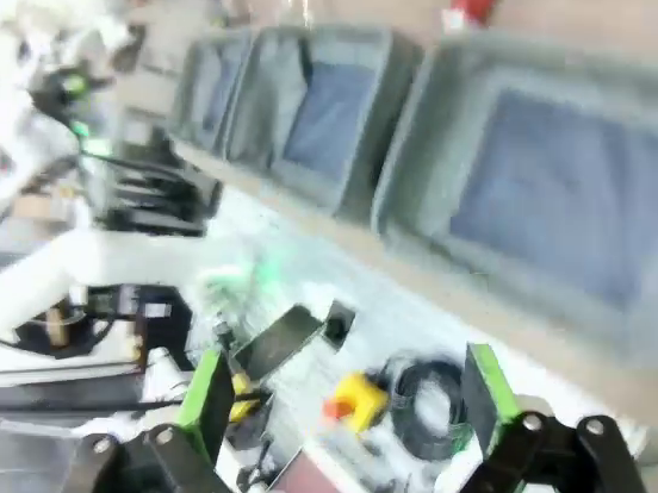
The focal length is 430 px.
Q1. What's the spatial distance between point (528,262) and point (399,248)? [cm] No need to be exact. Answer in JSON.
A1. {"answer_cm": 12}

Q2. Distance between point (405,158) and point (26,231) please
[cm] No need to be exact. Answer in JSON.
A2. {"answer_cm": 335}

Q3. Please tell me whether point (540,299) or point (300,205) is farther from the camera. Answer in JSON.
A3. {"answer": "point (300,205)"}

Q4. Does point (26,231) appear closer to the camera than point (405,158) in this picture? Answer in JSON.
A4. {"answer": false}

